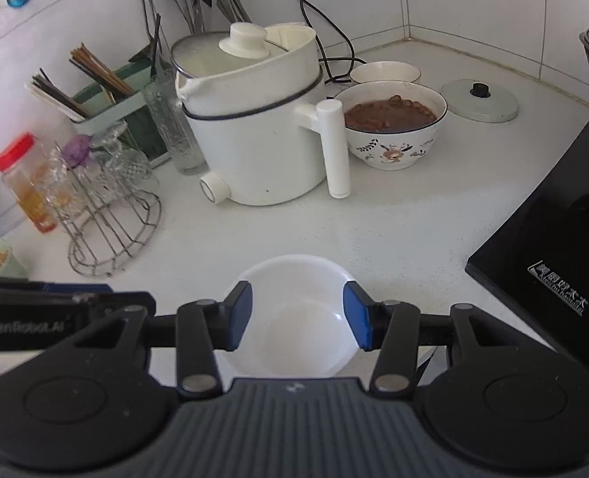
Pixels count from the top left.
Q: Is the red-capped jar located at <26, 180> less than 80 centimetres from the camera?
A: Yep.
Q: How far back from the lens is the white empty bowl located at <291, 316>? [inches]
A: 11.4 inches.
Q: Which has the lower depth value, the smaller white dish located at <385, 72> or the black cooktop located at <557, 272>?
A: The black cooktop.
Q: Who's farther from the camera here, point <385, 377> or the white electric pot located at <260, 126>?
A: The white electric pot located at <260, 126>.
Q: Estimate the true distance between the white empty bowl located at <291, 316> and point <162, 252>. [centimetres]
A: 19.4 centimetres.
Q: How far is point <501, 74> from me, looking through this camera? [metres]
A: 0.541 metres.
